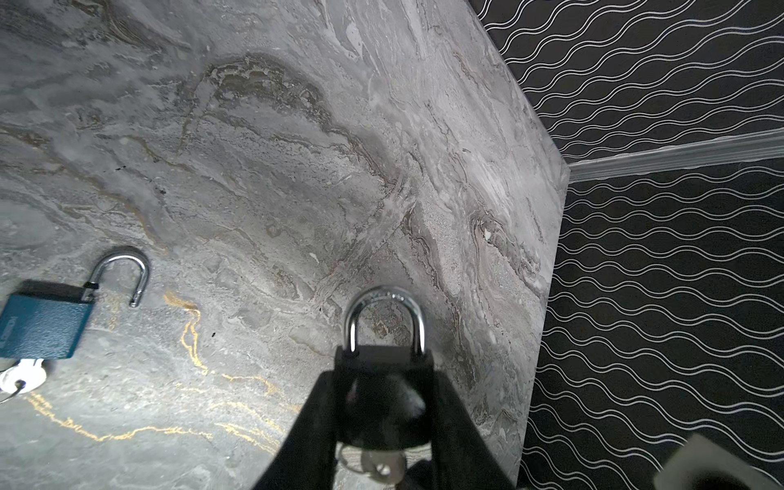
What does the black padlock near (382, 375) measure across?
3.0 cm
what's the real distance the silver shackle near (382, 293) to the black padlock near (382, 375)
2.2 cm
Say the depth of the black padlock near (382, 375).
8.1 cm
